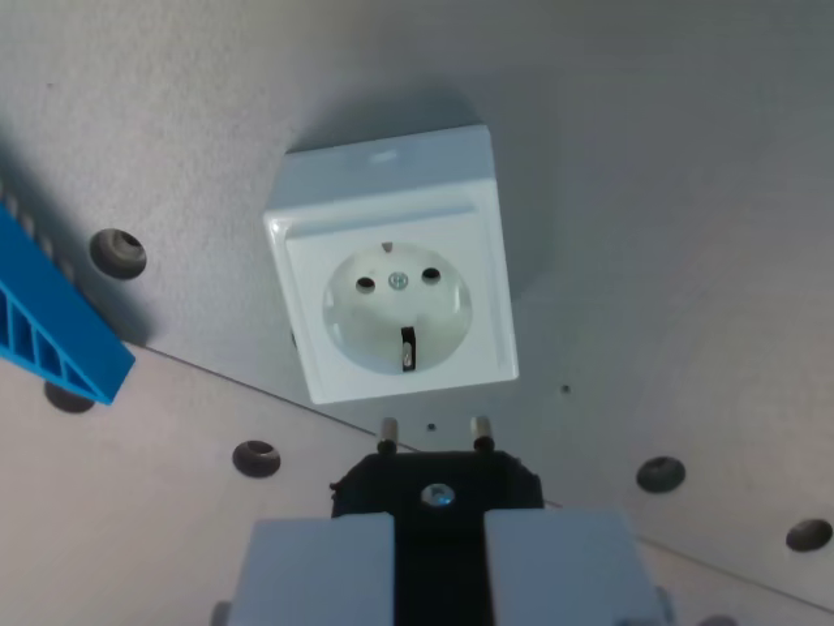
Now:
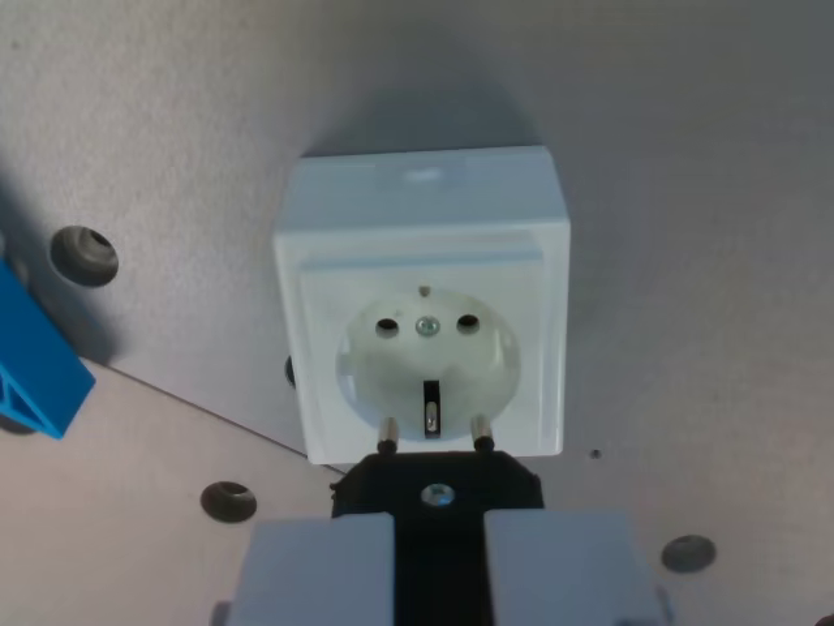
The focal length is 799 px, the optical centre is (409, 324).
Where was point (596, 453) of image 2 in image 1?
[565, 388]
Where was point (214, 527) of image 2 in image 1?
[246, 483]
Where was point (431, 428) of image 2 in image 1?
[408, 363]
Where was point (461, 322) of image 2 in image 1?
[426, 275]
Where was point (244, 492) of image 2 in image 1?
[269, 451]
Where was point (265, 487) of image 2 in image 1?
[285, 443]
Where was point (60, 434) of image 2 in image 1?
[110, 401]
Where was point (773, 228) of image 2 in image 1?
[688, 178]
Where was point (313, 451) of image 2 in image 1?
[314, 391]
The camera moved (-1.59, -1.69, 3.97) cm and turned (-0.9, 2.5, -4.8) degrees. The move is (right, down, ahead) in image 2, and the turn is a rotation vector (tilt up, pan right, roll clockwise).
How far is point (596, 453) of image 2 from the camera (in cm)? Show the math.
Match in image 1: (565, 388)
Lens distortion: small
Corrected for the turn = (565, 388) rotated by (0.9, -2.5, 4.8) degrees = (524, 386)
Shift in x = 524 - 596 = -72 px
Pixels from centre = 524 - 409 = 115 px
Depth = (focal length * move right - pixels from centre * move ahead) / shift = (799 * (-1.59) - 115 * 3.97) / (-72) = (-1270.41 - 456.55) / (-72) = -1726.96 / (-72) = 24.0 cm
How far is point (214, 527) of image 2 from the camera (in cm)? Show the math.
Match in image 1: (246, 483)
Lens distortion: small
Corrected for the turn = (246, 483) rotated by (0.9, -2.5, 4.8) degrees = (198, 456)
Shift in y = 456 - 527 = -71 px
Pixels from centre = 456 - 324 = 132 px
Depth = (focal length * move down - pixels from centre * move ahead) / shift = (799 * (-1.69) - 132 * 3.97) / (-71) = (-1350.31 - 524.04) / (-71) = -1874.35 / (-71) = 26.4 cm
